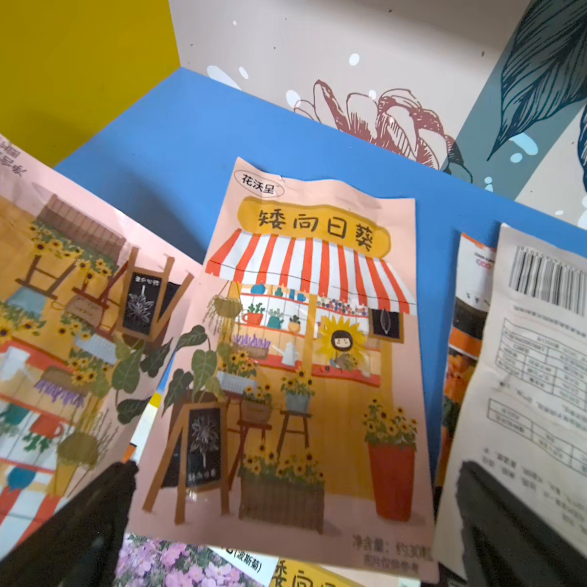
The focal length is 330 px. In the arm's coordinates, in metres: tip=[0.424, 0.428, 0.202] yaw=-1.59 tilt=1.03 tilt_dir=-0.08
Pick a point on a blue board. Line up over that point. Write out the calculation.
Blue board: at (157, 164)
Spot straight below the gripper: (283, 486)
Offset right in the picture ~ -0.082 m
Offset up in the picture ~ 0.164 m
Picture right, in the arm's axes = (cos(yaw), sin(yaw)) = (cos(-1.59), sin(-1.59)) = (-0.019, -1.000)
Picture up, in the arm's axes = (-sin(yaw), cos(yaw)) = (1.000, -0.019)
Move = offset right * picture right + offset up * picture up = -0.082 * (-0.019, -1.000) + 0.164 * (1.000, -0.019) = (0.166, 0.079) m
New position = tip + move = (0.424, 0.428) + (0.166, 0.079) = (0.590, 0.507) m
Length of the move = sqrt(0.166**2 + 0.079**2) = 0.184 m
Lined up already (within 0.02 m)? 0.184 >= 0.02, so no
